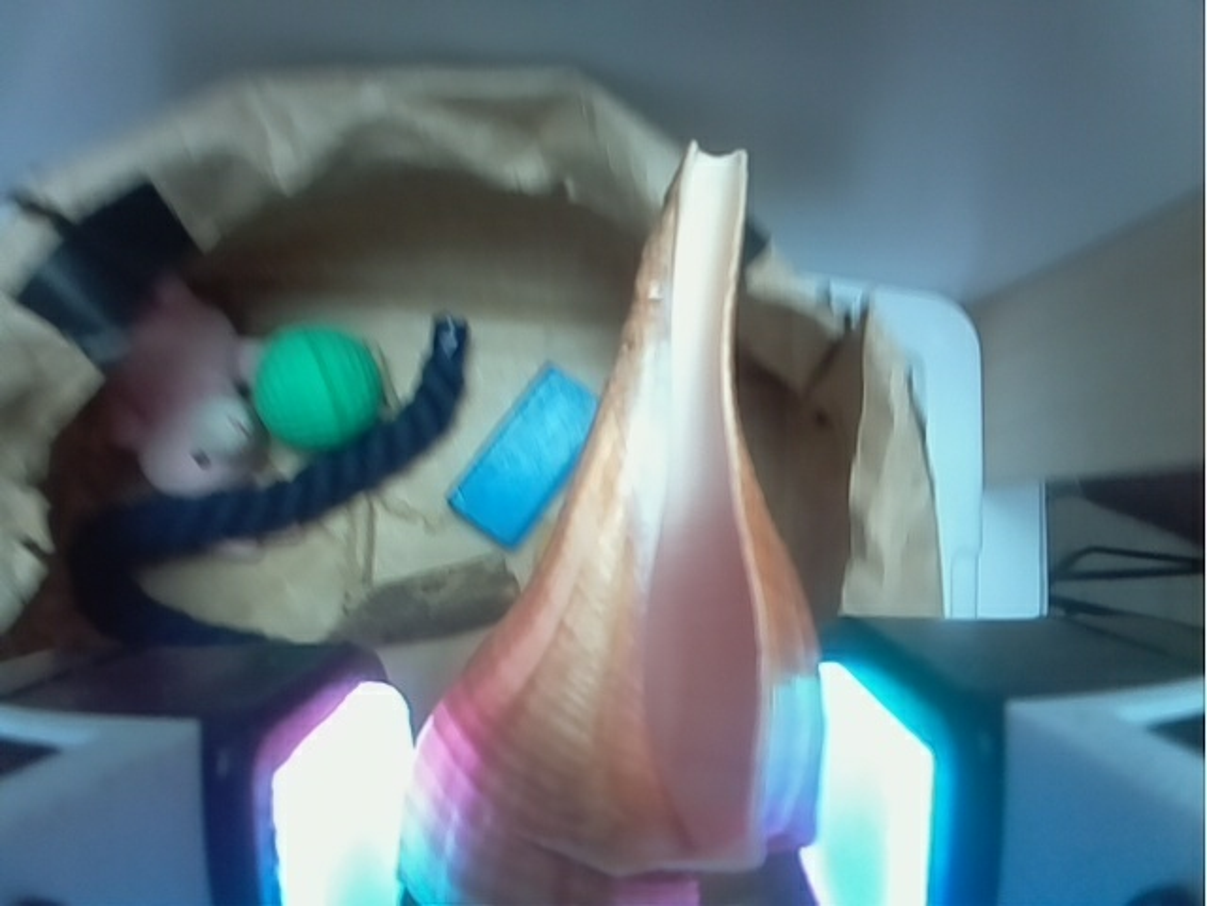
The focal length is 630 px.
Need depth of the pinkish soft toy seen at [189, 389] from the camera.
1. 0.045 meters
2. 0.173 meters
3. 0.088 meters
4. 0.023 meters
2.
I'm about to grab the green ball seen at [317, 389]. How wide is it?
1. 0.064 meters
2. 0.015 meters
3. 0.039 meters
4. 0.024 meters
3.
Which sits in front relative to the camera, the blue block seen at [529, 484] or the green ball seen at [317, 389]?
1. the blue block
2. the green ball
2.
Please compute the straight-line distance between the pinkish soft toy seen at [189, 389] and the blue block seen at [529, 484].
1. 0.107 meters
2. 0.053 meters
1.
